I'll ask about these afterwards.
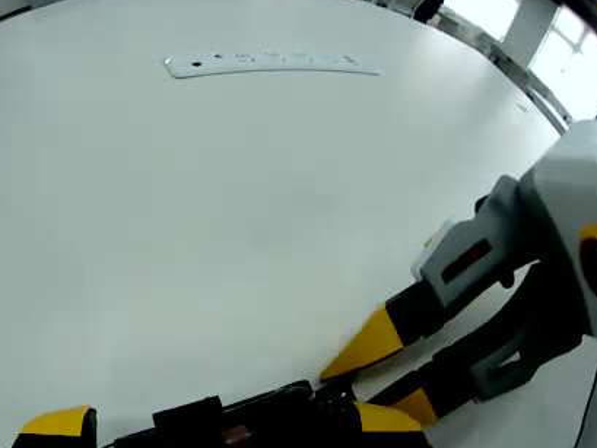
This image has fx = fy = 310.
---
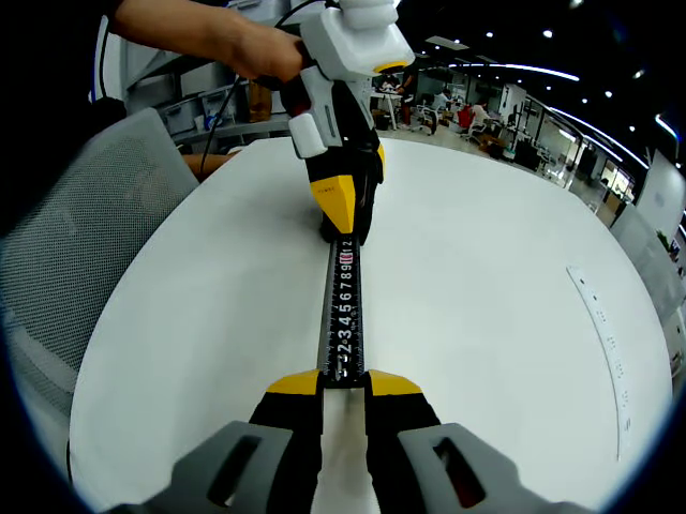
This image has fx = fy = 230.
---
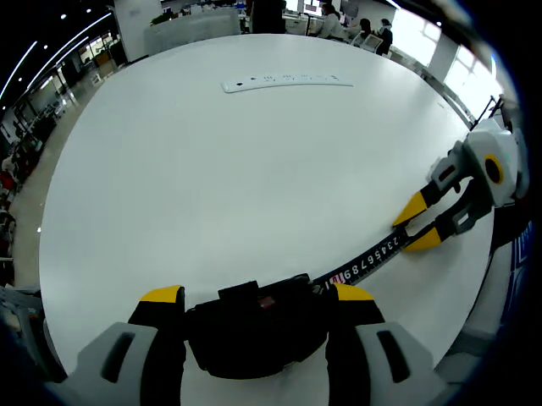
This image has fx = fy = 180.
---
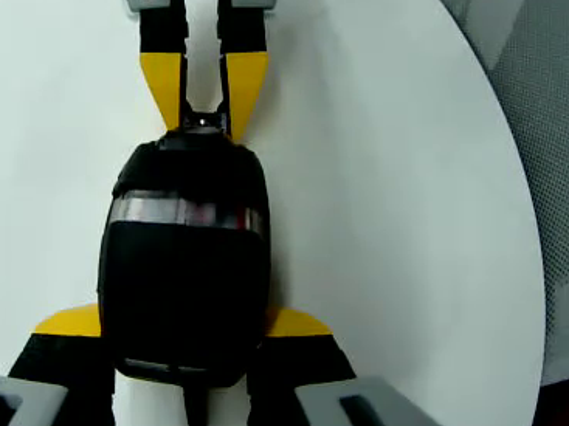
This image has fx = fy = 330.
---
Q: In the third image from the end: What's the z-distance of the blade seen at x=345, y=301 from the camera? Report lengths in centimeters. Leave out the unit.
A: 15.1
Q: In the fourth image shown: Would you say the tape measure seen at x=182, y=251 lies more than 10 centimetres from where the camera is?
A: no
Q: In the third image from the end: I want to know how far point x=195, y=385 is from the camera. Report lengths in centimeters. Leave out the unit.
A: 11.1
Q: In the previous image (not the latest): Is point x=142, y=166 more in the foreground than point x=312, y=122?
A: yes
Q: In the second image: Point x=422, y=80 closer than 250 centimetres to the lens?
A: no
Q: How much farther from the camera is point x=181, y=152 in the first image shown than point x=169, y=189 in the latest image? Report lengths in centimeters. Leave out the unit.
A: 13.2
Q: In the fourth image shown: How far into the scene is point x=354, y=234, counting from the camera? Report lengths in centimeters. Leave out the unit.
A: 17.4
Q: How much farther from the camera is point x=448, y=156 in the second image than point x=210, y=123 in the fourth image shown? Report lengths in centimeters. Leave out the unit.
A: 28.9
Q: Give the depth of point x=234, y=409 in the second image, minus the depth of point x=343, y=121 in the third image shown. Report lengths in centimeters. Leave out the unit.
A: -13.2
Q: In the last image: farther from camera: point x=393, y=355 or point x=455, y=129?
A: point x=455, y=129
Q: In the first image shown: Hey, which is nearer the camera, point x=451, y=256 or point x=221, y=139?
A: point x=451, y=256
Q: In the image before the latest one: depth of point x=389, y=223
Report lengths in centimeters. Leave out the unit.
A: 17.1
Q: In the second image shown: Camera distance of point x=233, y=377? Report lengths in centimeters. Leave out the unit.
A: 12.0
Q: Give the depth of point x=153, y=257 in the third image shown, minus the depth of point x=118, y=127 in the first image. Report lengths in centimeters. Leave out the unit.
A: -7.3
